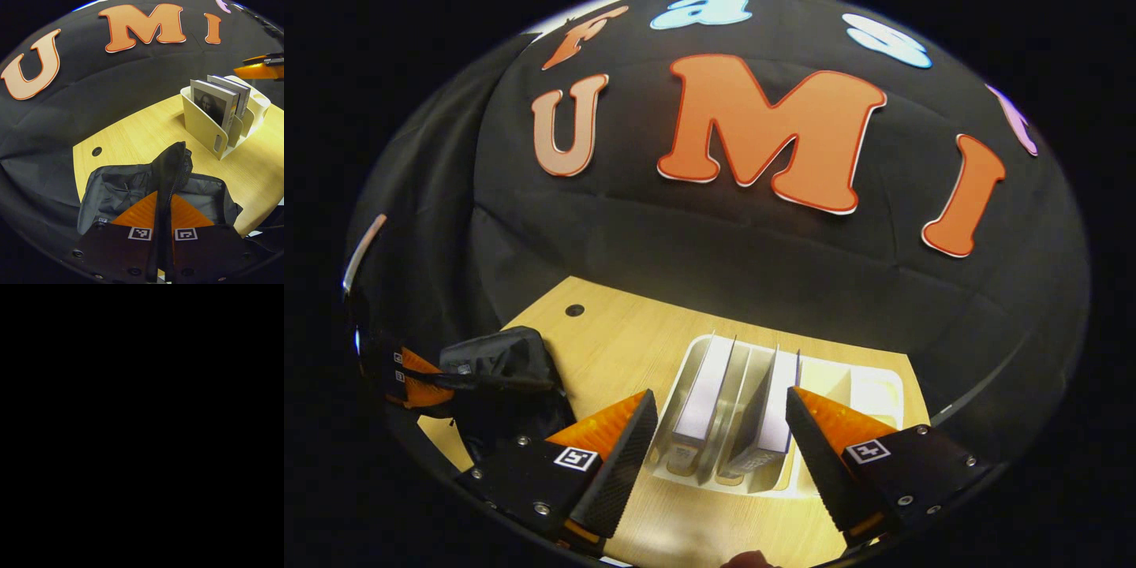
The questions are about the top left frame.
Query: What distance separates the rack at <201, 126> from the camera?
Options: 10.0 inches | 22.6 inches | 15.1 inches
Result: 15.1 inches
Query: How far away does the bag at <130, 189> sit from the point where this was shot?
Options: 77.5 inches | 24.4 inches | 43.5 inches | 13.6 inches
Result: 13.6 inches
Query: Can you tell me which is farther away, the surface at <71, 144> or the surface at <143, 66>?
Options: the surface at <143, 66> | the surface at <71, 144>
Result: the surface at <71, 144>
